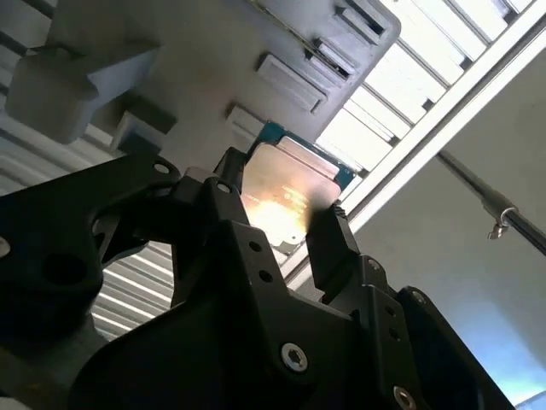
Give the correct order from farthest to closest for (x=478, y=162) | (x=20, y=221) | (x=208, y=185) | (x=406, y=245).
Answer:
1. (x=406, y=245)
2. (x=478, y=162)
3. (x=208, y=185)
4. (x=20, y=221)

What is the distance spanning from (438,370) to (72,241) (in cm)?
9.7

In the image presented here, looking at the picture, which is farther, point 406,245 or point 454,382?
point 406,245

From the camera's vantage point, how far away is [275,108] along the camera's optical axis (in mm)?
280

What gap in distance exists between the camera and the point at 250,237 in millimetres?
88

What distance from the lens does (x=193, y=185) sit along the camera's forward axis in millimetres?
113

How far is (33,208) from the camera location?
6.9 cm

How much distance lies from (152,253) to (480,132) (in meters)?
1.202

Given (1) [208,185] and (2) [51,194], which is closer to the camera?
(2) [51,194]

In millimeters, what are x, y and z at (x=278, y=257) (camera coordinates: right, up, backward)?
(7, -58, -372)

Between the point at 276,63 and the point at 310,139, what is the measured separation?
0.232 ft

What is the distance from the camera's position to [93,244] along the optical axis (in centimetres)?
6.9

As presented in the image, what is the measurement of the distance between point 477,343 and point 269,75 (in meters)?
2.066

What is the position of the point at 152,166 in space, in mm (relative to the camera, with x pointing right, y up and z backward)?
(-38, 12, -106)

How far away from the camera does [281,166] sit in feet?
0.446

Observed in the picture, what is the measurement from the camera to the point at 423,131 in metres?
0.299

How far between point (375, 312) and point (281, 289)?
0.028 meters

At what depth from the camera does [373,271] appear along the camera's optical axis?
11.4 cm

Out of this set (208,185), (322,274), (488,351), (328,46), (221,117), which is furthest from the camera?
(488,351)

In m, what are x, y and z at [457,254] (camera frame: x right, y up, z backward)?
(0.802, -0.219, -1.449)

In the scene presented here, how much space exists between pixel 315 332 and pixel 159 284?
351mm

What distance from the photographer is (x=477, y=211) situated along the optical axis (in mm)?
1329
